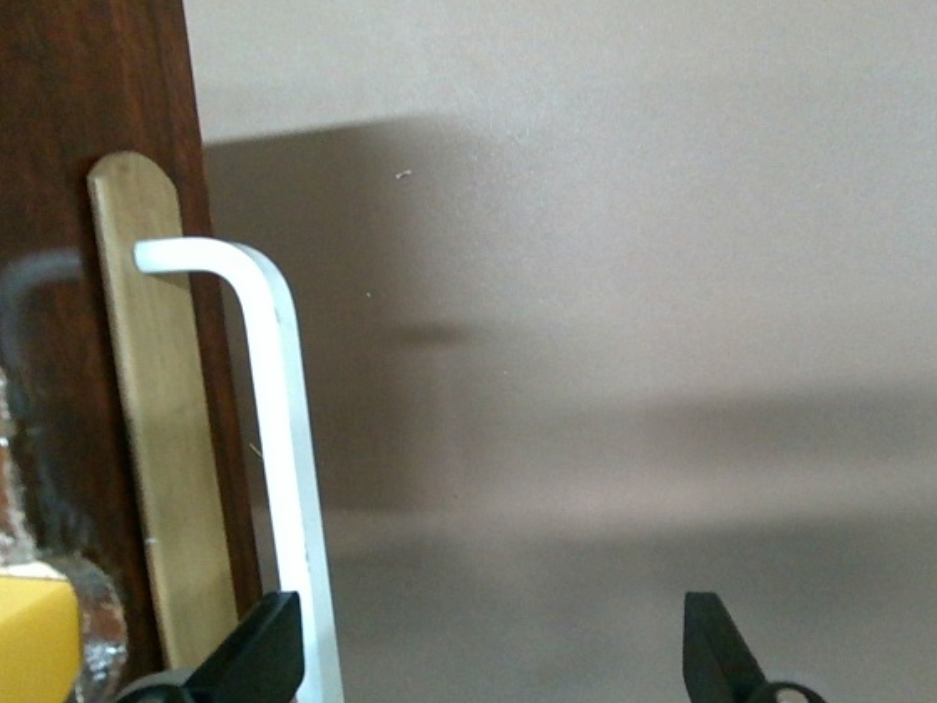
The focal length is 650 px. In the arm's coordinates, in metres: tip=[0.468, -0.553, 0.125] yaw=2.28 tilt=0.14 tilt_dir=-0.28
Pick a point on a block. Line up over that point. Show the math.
Block: pixel (34, 658)
Spot straight below the gripper: (548, 452)
Error right in the image ≈ -0.083 m
Error up in the image ≈ 0.012 m (measured parallel to the ground, though from here the point appears below the landing spot)
Image right, in the arm's axes = (cos(yaw), sin(yaw)) = (cos(2.28), sin(2.28)) = (-0.651, 0.759)
Image up, in the arm's axes = (-sin(yaw), cos(yaw)) = (-0.759, -0.651)
Move = error right × image right + error up × image up = -0.083 × (-0.651, 0.759) + 0.012 × (-0.759, -0.651) = (0.045, -0.071) m
New position = tip + move = (0.468, -0.553) + (0.045, -0.071) = (0.513, -0.624) m
Length of the move = √(0.045² + (-0.071)²) = 0.084 m
Lined up before the move (within 0.02 m)? 0.084 ≥ 0.02, so no
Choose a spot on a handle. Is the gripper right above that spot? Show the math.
Handle: pixel (288, 474)
Spot straight below the gripper: (548, 452)
Error right in the image ≈ -0.041 m
Error up in the image ≈ 0.041 m (measured parallel to the ground, though from here the point appears below the landing spot)
Image right, in the arm's axes = (cos(yaw), sin(yaw)) = (cos(2.28), sin(2.28)) = (-0.651, 0.759)
Image up, in the arm's axes = (-sin(yaw), cos(yaw)) = (-0.759, -0.651)
Move = error right × image right + error up × image up = -0.041 × (-0.651, 0.759) + 0.041 × (-0.759, -0.651) = (-0.004, -0.058) m
New position = tip + move = (0.468, -0.553) + (-0.004, -0.058) = (0.464, -0.611) m
Length of the move = √((-0.004)² + (-0.058)²) = 0.058 m
Lined up (within 0.02 m)? 0.058 ≥ 0.02, so no
